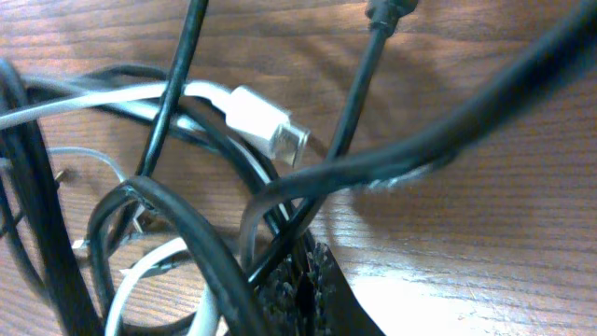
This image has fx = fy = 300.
Which of the spot at x=201, y=77 or the spot at x=310, y=294 is the shorter distance from the camera? The spot at x=310, y=294, by the look of it.
how far away is the spot at x=506, y=163 from the camera in this shot I'd estimate 11.6 centimeters.
Can you tell if the spot at x=555, y=132 is more than 17 centimeters away from the camera? no
Depth estimate for the spot at x=244, y=32, please. Depth: 16.4 centimeters.
Say how far the spot at x=451, y=189 is from the spot at x=244, y=32. My estimate is 13.0 centimeters.
please estimate depth for the spot at x=451, y=189 Somewhere near 12.3 centimeters.
